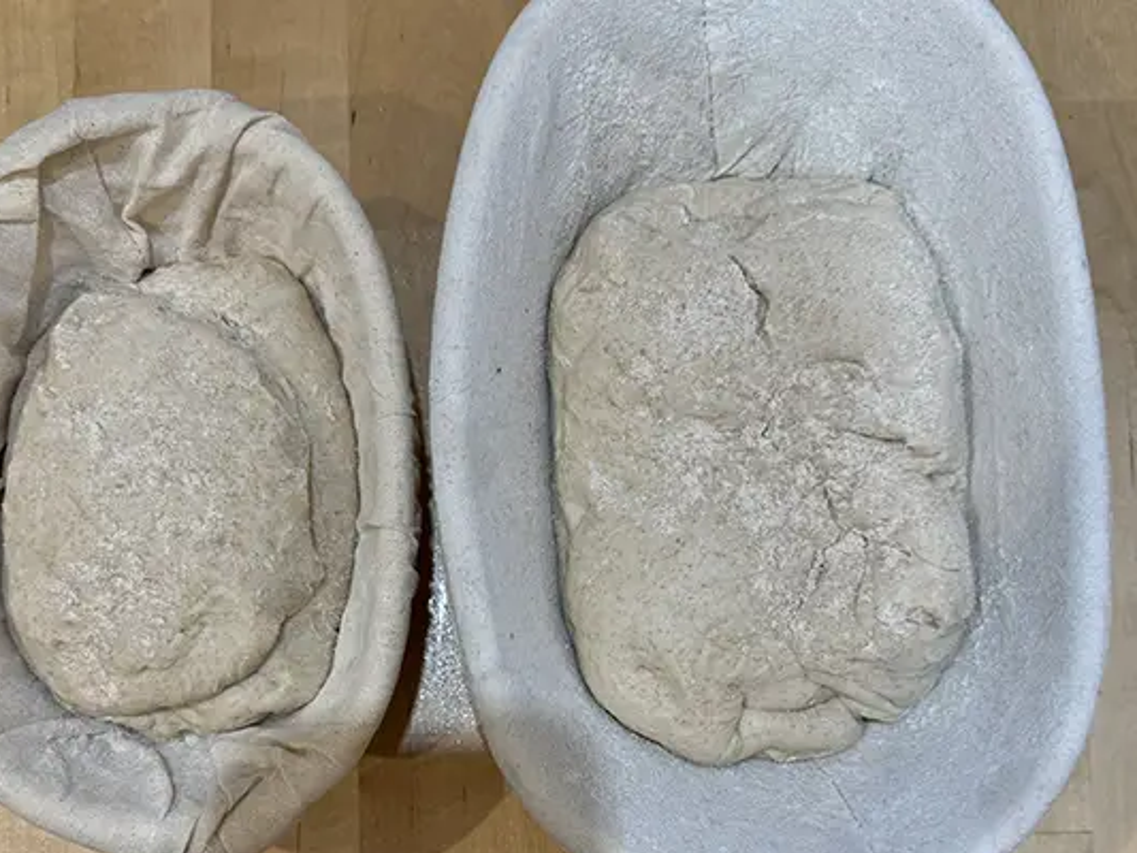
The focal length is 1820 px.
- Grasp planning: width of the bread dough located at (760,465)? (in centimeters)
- 13.6 cm
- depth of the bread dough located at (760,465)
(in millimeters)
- 607 mm
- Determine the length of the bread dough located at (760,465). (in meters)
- 0.191 m
